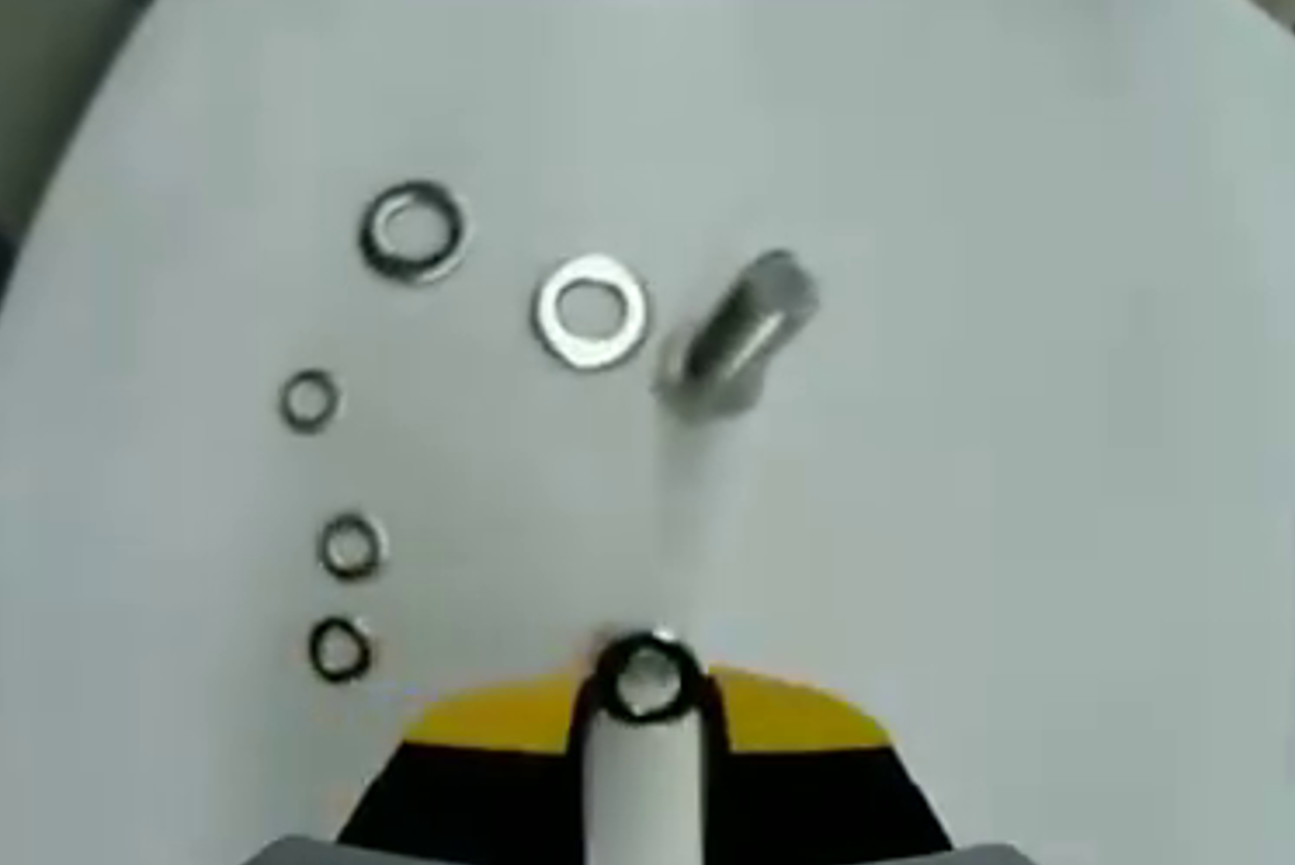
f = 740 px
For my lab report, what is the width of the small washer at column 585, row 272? 3.4 cm
